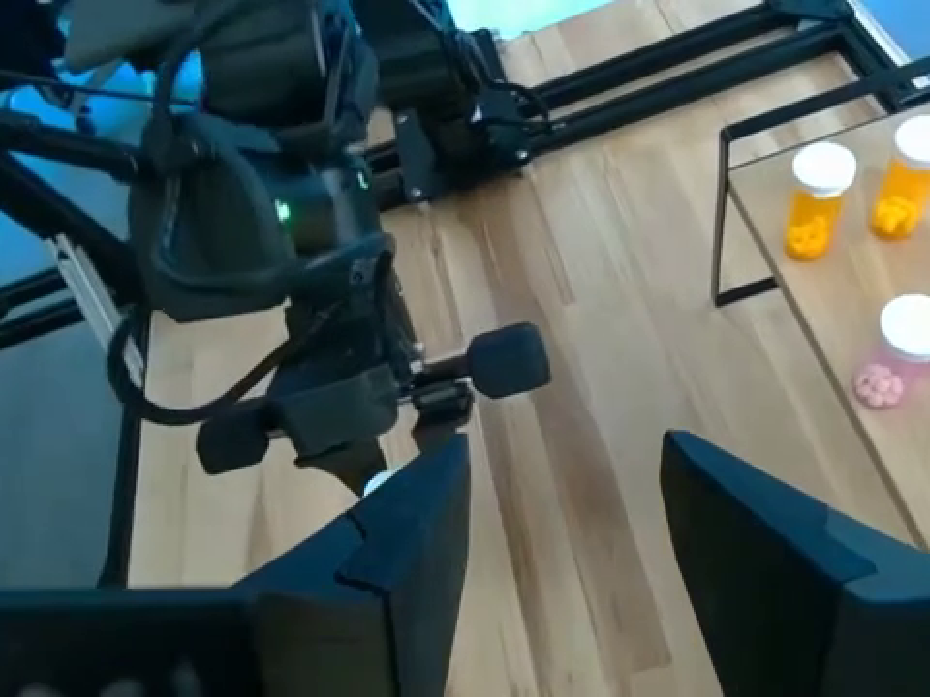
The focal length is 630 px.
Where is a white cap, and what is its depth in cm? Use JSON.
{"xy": [824, 163], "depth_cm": 28.3}
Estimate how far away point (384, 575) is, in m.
0.061
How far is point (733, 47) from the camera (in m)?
0.609
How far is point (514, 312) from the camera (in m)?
0.536
